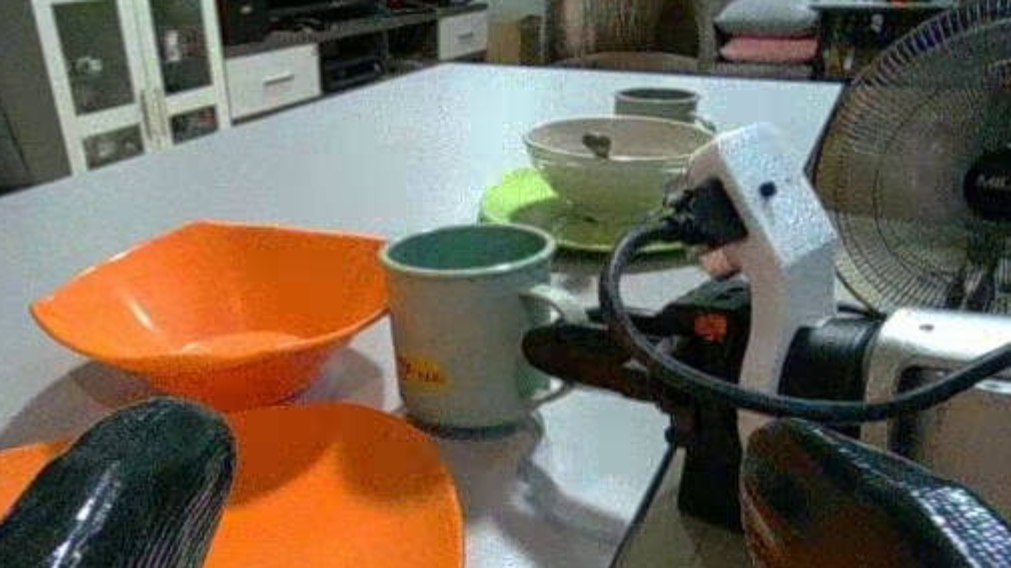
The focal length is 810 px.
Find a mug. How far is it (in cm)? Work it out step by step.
Location: (471, 287)
Edges: (392, 338), (582, 311)
Span in the image = sqrt((582 - 392)^2 + (338 - 311)^2) = 192 px
True span: about 9.0 cm
Depth = focal length * true span / span in the image = 810 * 9.0 / 192 = 38.0 cm
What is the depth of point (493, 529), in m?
0.329
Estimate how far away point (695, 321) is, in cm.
27.5
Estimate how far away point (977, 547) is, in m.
0.068
